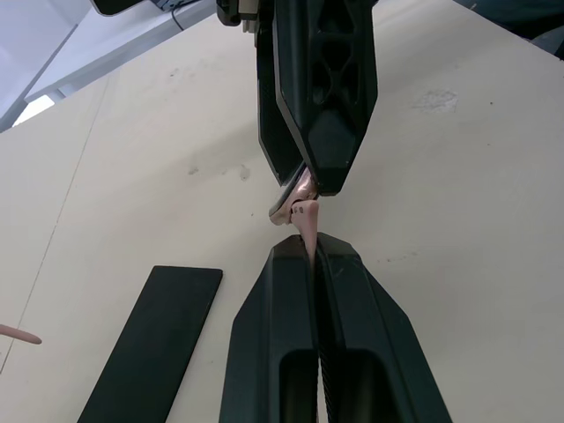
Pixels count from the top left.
### Is pixel (215,160) set back farther from the camera than pixel (543,373)?
A: Yes
B: No
A

### Please tell me the depth of pixel (107,406) as seen from the camera.
A: 17 cm
B: 28 cm
C: 10 cm
D: 6 cm
A

### Quick one: depth of pixel (330,142)?
A: 19 cm
B: 5 cm
C: 9 cm
C

